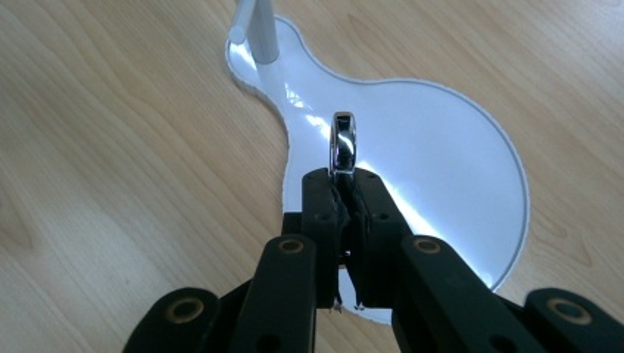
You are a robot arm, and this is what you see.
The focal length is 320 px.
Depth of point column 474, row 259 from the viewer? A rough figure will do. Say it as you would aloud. Eight inches
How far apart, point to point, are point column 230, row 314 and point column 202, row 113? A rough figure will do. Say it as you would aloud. Eight inches
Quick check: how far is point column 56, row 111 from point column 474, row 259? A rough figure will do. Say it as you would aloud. Thirteen inches
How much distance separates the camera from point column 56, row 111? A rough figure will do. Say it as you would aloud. Nine inches
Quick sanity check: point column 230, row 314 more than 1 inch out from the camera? Yes
